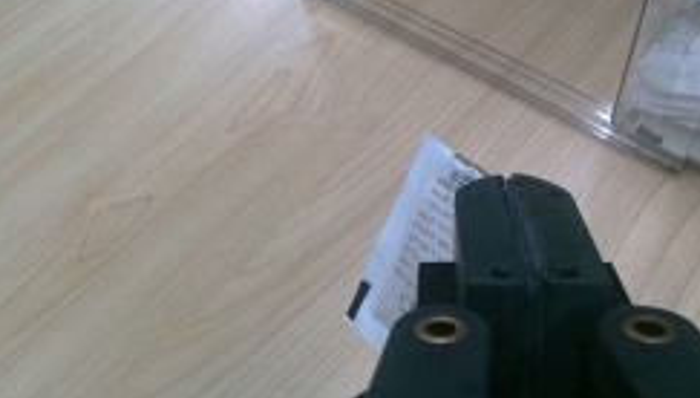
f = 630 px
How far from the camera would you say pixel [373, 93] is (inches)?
10 in
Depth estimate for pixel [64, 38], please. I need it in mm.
292 mm
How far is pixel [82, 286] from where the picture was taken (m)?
0.22 m
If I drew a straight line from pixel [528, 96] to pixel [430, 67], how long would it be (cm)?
4 cm
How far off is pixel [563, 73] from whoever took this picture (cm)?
24 cm
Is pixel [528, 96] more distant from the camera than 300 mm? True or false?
false
